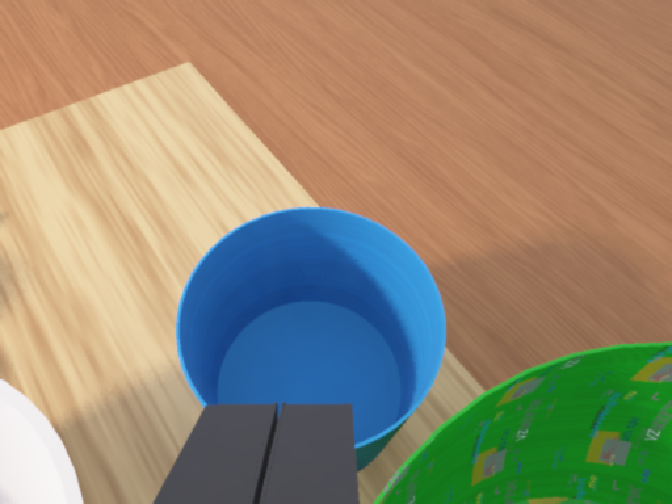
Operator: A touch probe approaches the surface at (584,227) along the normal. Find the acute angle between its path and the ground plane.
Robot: 90°
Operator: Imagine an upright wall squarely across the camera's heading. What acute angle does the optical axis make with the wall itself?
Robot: 33°
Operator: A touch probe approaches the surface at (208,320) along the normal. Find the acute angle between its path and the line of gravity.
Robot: 89°
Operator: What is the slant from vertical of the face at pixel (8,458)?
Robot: 27°
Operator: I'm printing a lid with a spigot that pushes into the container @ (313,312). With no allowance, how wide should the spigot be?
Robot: 91 mm
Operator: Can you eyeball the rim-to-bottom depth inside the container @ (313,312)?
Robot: 79 mm
